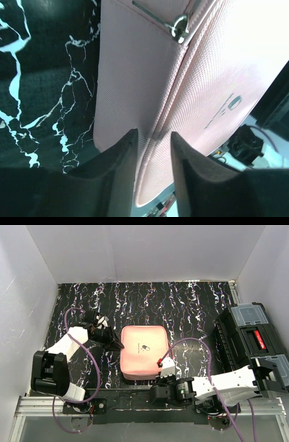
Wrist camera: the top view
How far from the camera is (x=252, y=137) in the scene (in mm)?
514

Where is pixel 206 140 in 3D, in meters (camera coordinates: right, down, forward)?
(0.076, 0.039, 0.236)

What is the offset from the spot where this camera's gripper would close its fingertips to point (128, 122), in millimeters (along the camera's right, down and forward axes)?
(-20, -8, 17)

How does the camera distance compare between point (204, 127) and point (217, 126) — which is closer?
point (204, 127)

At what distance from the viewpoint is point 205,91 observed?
0.15 meters

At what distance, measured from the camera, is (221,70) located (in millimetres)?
142

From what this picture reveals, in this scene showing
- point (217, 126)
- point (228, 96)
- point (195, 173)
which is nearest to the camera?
point (195, 173)

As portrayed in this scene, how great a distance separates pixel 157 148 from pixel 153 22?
9.1 cm

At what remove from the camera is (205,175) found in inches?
2.54

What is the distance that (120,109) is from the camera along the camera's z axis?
6.68 inches

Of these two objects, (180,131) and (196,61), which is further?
(180,131)

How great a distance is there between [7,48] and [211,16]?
0.13 m

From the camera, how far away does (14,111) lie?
16.4 cm

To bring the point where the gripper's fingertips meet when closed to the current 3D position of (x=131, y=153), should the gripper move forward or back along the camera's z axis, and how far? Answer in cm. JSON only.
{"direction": "back", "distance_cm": 4.0}

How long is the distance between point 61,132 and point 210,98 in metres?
0.16

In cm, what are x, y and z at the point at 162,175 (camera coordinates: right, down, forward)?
(1.9, 7.0, 20.1)

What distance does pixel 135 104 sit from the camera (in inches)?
5.88

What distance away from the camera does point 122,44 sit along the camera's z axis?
140mm

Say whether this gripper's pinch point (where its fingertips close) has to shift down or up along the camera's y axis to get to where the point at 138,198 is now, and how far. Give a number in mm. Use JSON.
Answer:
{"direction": "down", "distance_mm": 70}

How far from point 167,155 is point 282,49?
0.18m

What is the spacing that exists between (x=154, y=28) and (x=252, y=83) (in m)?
0.16

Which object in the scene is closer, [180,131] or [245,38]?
[245,38]

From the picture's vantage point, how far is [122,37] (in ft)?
0.45

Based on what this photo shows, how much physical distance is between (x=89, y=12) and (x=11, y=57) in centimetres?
6.3

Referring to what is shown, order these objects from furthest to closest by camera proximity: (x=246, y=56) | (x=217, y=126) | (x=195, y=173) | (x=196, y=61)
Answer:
(x=217, y=126) → (x=246, y=56) → (x=196, y=61) → (x=195, y=173)

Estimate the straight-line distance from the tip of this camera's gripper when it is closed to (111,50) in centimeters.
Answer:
7.2

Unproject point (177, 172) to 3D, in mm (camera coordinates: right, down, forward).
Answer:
(17, 32, 97)
